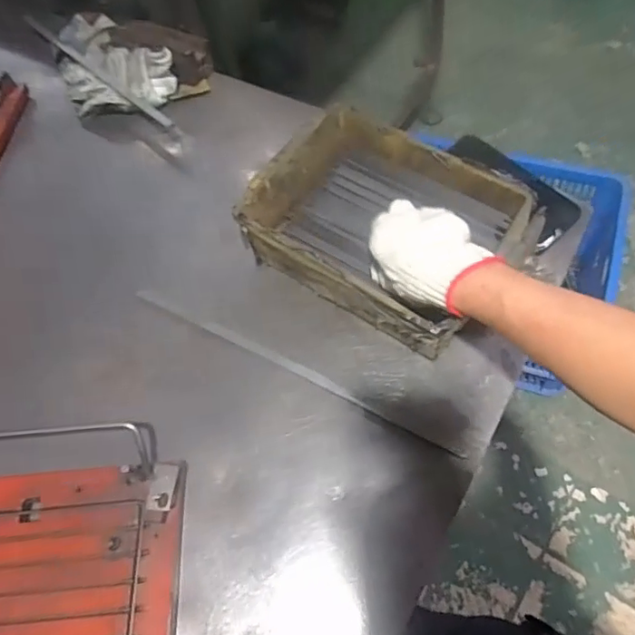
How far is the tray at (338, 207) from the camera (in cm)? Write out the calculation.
Edge pixels: (295, 137), (522, 265)
True size ≈ 25.7 cm
Size in the image = √((522 - 295)² + (265 - 137)²) = 261 px
Focal length ≈ 550 px
Depth = focal length × true size / size in the image = 550 × 25.7 / 261 = 54.2 cm
